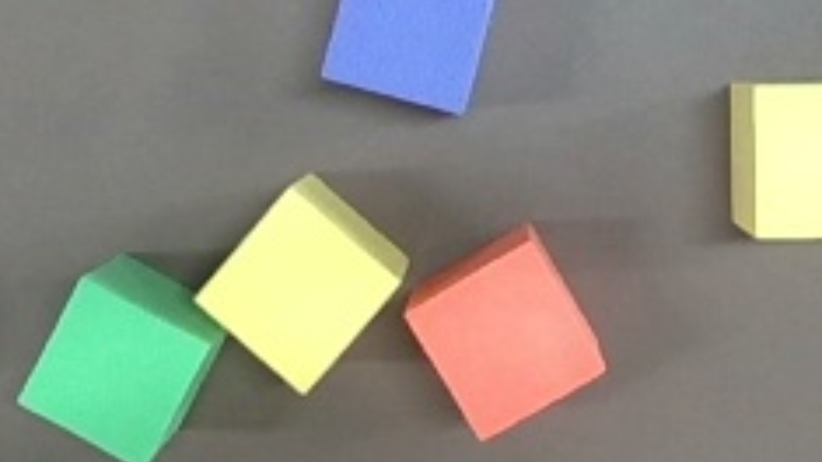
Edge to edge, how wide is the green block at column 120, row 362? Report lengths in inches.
~2.6 in
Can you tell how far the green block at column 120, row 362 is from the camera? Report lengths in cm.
~55.5 cm
